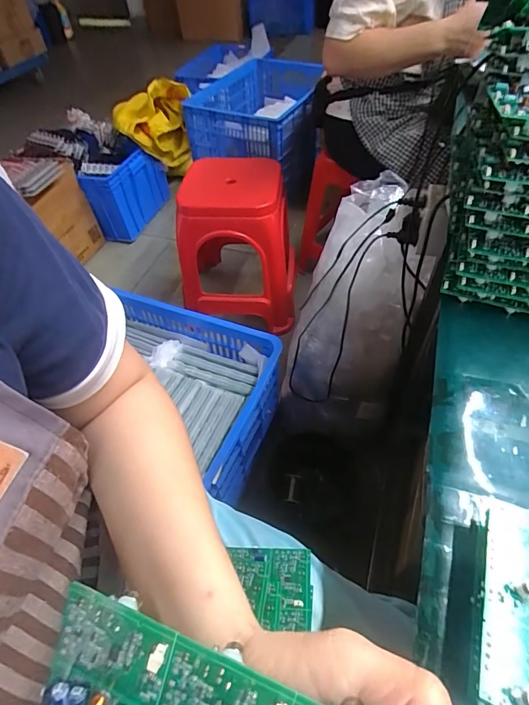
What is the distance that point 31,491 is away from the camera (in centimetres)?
18.4

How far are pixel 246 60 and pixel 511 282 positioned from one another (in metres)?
2.096

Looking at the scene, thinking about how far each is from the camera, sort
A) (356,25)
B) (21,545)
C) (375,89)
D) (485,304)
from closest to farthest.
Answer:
1. (21,545)
2. (485,304)
3. (356,25)
4. (375,89)

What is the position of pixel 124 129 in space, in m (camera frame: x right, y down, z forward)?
(-0.486, -0.772, 1.374)

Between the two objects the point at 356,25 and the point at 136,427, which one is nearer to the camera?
the point at 136,427

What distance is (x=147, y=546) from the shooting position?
0.213 metres

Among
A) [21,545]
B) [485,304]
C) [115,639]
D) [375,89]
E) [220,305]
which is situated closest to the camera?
[115,639]

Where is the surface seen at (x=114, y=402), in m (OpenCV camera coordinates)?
(-0.106, 0.035, 0.279)

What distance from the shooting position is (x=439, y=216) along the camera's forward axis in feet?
1.993

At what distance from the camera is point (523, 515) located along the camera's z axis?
253mm

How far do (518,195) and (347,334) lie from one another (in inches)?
20.08

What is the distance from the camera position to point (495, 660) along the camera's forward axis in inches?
8.26

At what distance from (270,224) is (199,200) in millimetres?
199

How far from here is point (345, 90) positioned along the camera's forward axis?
1039 millimetres

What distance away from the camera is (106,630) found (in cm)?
15.0

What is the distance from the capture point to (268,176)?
1.108m

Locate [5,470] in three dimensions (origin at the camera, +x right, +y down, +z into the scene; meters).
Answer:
(-0.112, 0.051, 0.171)

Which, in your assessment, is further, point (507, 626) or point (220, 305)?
point (220, 305)

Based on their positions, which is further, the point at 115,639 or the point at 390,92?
the point at 390,92

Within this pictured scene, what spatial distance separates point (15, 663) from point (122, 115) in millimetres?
1570

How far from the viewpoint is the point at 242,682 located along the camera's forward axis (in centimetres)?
13.8

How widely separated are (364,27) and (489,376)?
2.826 feet

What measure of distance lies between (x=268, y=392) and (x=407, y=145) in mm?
735
